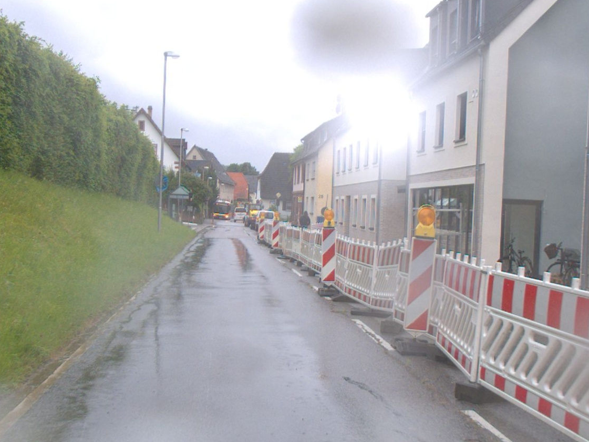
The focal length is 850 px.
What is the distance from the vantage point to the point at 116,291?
13.7 metres

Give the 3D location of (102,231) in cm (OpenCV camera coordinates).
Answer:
(-520, 27, 2279)

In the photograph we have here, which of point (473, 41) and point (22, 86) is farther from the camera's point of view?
point (473, 41)

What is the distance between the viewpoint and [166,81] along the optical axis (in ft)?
123

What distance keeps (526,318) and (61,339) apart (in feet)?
16.5

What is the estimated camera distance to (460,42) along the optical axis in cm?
2667

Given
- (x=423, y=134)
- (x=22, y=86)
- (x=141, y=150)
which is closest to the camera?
(x=22, y=86)

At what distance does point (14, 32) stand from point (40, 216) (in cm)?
667

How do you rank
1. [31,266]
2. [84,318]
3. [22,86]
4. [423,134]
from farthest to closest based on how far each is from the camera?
[423,134], [22,86], [31,266], [84,318]

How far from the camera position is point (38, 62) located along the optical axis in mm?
23113

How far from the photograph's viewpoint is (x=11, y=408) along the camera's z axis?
6.75m

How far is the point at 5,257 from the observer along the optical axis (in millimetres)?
11922

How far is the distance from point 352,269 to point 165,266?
9.67 m

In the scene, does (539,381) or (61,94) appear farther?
(61,94)

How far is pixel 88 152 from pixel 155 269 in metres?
12.9

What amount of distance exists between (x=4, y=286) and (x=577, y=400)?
6.65 meters

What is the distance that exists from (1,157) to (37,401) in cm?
1623

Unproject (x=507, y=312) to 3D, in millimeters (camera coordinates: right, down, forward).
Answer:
(1738, 716, 7026)

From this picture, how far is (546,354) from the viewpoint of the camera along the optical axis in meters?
6.32

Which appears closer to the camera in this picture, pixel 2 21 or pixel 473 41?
pixel 2 21

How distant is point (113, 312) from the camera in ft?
42.0

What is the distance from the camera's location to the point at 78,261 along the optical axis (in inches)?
607

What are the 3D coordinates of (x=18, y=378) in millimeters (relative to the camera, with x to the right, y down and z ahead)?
(-2328, 1267, 7069)
